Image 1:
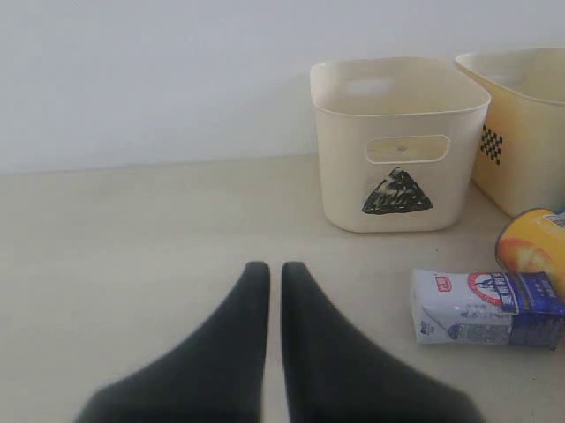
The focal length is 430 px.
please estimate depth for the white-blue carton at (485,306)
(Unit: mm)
317 millimeters
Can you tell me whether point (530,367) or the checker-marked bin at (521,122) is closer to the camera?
point (530,367)
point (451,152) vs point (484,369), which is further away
point (451,152)
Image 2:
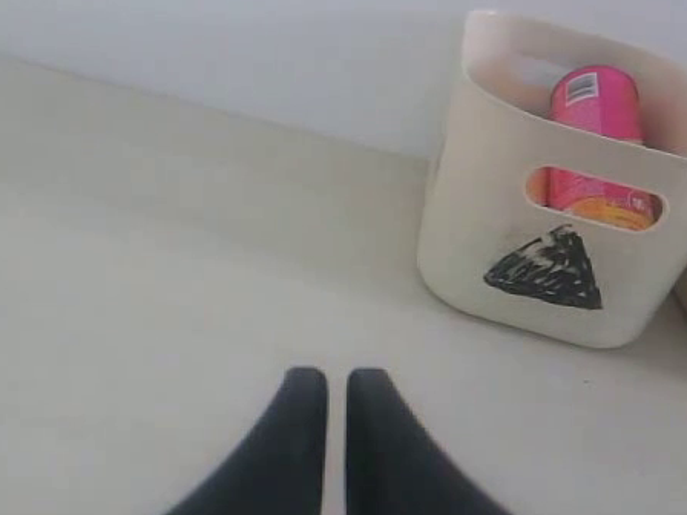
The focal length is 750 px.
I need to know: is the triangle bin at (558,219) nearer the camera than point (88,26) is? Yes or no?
yes
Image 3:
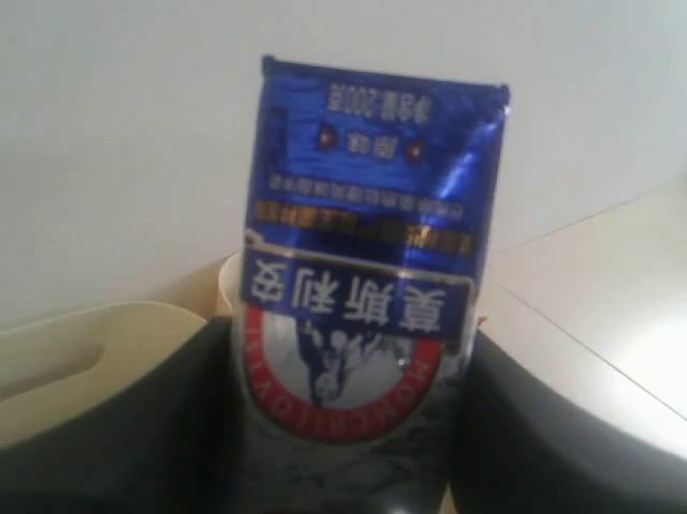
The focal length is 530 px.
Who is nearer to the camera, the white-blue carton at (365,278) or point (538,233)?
the white-blue carton at (365,278)
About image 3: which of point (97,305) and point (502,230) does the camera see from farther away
point (502,230)
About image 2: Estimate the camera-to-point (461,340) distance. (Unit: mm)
465 millimeters
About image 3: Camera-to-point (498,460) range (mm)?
74 millimeters
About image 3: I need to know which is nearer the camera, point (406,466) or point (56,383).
point (406,466)
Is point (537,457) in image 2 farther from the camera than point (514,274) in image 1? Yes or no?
yes
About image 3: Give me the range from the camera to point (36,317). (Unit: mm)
320 millimeters
